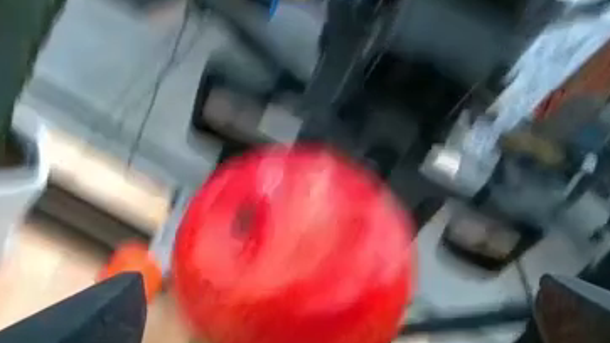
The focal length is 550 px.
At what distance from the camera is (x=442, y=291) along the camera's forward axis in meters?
2.908

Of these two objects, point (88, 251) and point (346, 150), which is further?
point (88, 251)

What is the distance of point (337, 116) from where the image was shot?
0.870ft

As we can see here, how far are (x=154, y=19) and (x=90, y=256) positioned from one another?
142.26 inches

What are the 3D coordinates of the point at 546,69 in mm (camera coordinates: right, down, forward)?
(2217, -928, 5143)

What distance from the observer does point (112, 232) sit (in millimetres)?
637

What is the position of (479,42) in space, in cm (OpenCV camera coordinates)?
(7.4, -5.4, 23.9)

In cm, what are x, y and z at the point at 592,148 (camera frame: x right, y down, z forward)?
(227.2, -17.4, 439.8)

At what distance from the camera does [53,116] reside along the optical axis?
233.8 cm

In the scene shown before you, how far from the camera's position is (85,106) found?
253.8cm

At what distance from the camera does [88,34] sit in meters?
3.177

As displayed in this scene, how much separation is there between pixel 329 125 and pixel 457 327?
44.3 cm

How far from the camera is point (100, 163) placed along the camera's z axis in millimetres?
756

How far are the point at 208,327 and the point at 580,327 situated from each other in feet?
0.342

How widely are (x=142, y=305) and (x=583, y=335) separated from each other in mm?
80

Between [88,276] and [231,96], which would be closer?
[231,96]

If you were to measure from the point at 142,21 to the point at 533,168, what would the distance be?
308.2cm

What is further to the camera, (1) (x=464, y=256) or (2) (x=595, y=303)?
(1) (x=464, y=256)

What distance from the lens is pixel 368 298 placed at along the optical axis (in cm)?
15.7

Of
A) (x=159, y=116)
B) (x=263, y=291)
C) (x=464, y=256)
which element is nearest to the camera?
(x=263, y=291)

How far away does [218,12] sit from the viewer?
49.85 inches

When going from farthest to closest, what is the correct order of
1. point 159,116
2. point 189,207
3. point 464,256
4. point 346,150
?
point 159,116, point 464,256, point 346,150, point 189,207

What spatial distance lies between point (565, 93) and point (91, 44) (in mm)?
3734
